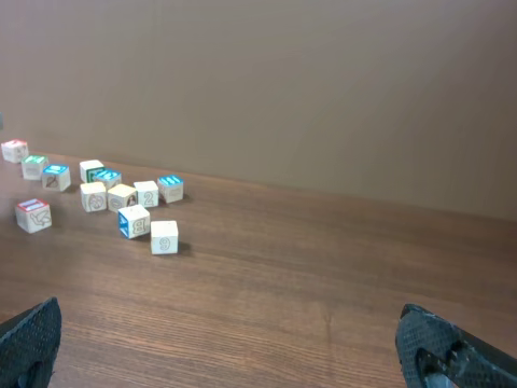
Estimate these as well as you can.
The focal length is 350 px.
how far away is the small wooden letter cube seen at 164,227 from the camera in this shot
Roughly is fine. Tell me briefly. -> 42 cm, roughly.
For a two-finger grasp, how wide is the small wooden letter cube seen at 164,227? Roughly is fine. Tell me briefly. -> I'd say 3 cm.
